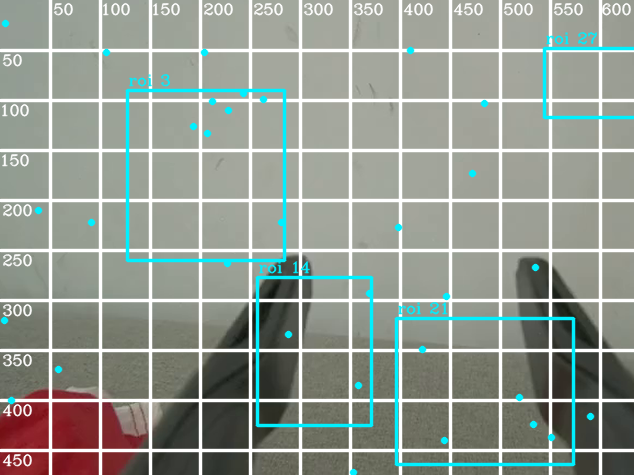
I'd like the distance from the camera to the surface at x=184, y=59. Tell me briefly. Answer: Approximately 55.1 centimeters.
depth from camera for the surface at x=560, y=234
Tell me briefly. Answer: Looks like 53.3 centimeters.
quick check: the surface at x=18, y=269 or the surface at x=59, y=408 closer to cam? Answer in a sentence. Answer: The surface at x=59, y=408 is closer.
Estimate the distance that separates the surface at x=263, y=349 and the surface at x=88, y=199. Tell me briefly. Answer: Estimated: 61.5 centimeters.
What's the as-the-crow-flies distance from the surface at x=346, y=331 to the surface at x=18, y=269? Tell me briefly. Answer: Estimated: 40.4 centimeters.
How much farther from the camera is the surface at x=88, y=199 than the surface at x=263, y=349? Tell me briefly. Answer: Roughly 56.2 centimeters farther from the camera.
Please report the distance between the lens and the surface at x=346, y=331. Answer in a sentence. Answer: The surface at x=346, y=331 sits about 63.6 centimeters away.
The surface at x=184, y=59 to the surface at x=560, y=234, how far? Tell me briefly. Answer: Around 41.9 centimeters.
